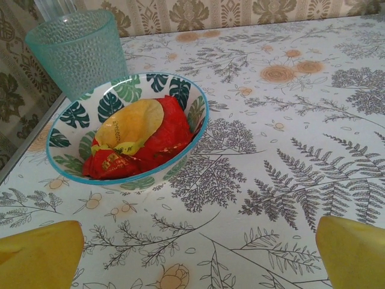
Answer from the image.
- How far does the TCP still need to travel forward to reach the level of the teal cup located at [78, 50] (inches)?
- 5.4 inches
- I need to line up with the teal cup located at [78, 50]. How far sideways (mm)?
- left: 98 millimeters
